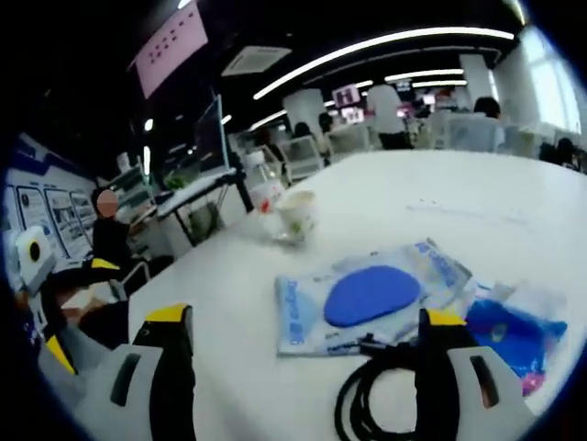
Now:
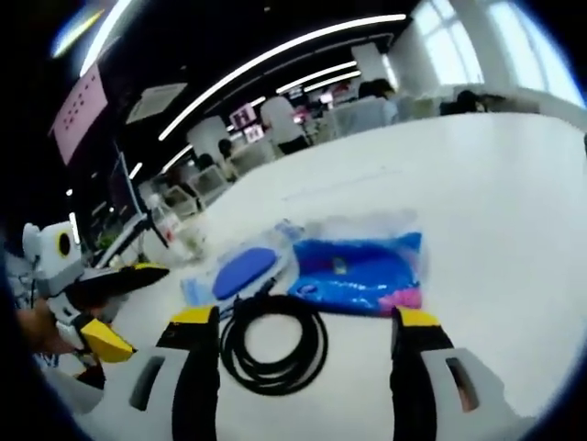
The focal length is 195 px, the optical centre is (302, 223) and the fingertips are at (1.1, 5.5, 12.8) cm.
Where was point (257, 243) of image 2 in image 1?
[394, 262]
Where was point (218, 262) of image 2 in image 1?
[334, 268]
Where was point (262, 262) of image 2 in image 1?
[403, 293]
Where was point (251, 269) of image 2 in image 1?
[387, 299]
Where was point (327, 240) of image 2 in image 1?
[506, 306]
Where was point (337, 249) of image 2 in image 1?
[509, 317]
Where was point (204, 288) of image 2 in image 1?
[308, 299]
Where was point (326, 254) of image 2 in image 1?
[497, 319]
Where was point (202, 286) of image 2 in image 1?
[306, 295]
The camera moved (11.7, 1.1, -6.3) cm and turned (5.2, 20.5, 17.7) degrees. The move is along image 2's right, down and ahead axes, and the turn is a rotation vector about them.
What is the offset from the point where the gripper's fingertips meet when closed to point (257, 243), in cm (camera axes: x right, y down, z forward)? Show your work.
Same point in image 1: (394, 262)
Lens distortion: too large to triangulate
Depth by eye ≈ 31.4 cm
Right of the camera ≈ -7.5 cm
Down from the camera ≈ 3.3 cm
From the fingertips = (right, down, depth) - fingertips = (-7.5, 3.3, 31.4) - (1.1, 5.5, 12.8) = (-8.6, -2.2, 18.6) cm
Between the fingers? no
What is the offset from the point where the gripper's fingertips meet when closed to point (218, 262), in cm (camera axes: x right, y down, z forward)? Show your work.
Same point in image 1: (334, 268)
Lens distortion: too large to triangulate
Depth by eye ≈ 31.0 cm
Right of the camera ≈ -14.5 cm
Down from the camera ≈ 6.6 cm
From the fingertips = (right, down, depth) - fingertips = (-14.5, 6.6, 31.0) - (1.1, 5.5, 12.8) = (-15.6, 1.1, 18.2) cm
Between the fingers? no
